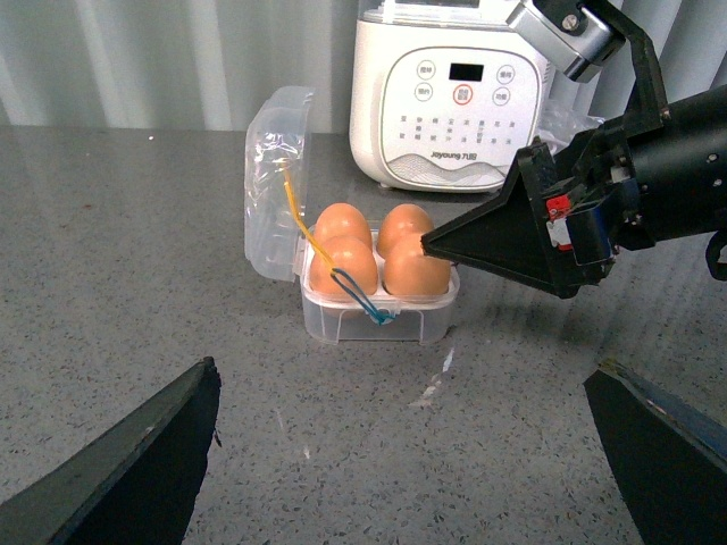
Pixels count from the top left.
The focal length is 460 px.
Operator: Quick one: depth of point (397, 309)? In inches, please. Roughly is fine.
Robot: 11
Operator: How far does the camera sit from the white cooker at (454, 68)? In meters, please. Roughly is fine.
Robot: 0.41
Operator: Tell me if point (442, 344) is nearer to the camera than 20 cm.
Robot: no
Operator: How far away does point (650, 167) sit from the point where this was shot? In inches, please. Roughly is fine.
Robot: 7
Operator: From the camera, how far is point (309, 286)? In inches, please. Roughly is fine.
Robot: 11
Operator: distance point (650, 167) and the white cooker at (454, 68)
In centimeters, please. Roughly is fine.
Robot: 28
